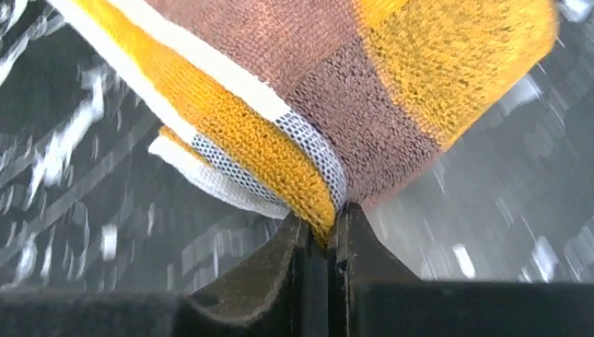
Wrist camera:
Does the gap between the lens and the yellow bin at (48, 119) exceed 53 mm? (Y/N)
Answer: I'd need a view that shows the yellow bin, and this one doesn't.
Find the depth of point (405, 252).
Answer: Roughly 185 mm.
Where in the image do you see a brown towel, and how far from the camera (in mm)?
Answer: (324, 33), 130 mm
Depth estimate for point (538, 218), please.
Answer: Roughly 184 mm.
